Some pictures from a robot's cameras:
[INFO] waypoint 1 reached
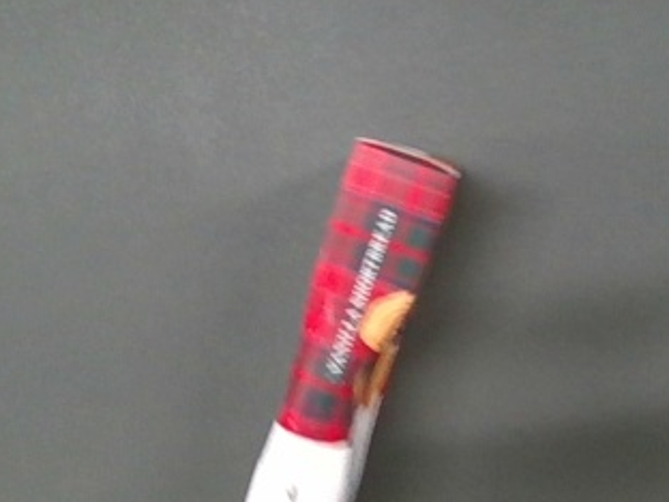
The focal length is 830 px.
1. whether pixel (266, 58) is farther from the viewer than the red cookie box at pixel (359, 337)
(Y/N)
Y
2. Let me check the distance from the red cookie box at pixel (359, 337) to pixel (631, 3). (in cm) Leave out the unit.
21.3
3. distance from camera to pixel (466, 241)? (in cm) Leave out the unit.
42.1
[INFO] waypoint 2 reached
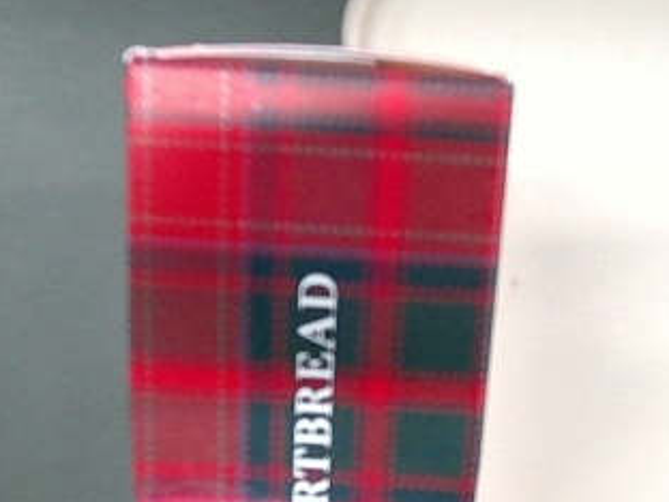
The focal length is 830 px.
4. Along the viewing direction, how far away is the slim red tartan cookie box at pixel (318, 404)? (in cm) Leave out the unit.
8.9
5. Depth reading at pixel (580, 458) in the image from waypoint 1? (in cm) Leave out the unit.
42.7
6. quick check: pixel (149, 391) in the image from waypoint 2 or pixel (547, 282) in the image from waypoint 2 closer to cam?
pixel (149, 391) in the image from waypoint 2
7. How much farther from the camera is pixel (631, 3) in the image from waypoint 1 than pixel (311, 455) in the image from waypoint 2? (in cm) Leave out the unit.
31.0
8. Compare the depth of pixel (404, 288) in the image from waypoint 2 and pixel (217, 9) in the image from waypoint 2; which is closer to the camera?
pixel (404, 288) in the image from waypoint 2
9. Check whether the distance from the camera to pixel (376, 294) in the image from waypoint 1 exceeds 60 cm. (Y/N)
N
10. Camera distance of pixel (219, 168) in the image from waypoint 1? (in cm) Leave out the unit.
43.1
